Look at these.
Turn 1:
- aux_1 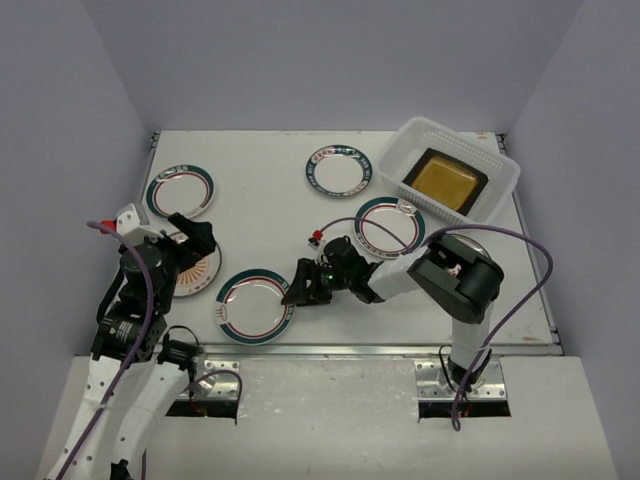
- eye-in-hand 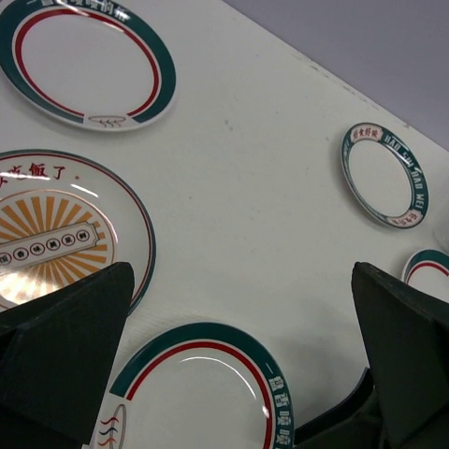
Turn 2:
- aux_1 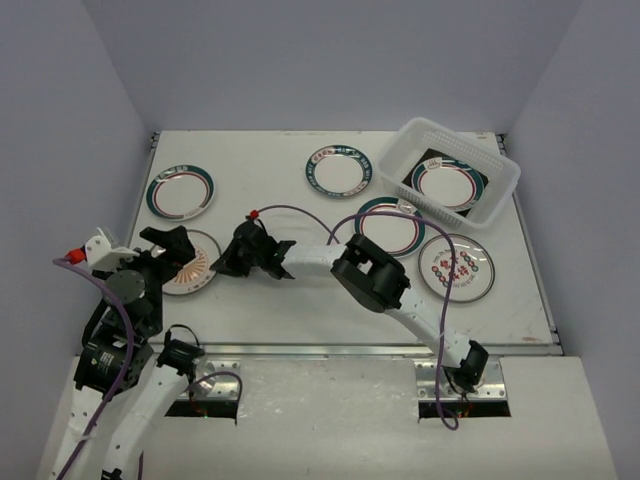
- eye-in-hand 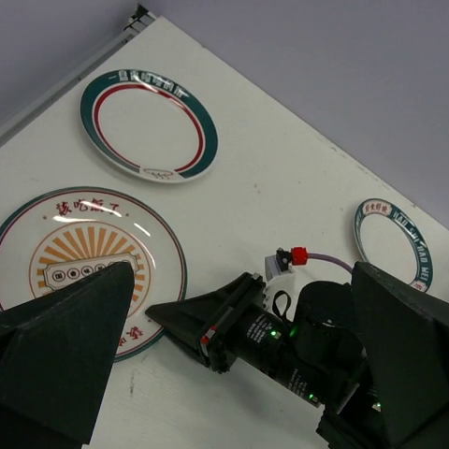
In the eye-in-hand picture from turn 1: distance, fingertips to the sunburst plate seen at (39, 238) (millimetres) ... 283
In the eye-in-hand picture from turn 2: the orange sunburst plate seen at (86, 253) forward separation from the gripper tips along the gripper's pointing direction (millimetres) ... 153
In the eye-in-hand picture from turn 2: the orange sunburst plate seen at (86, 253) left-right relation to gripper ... left
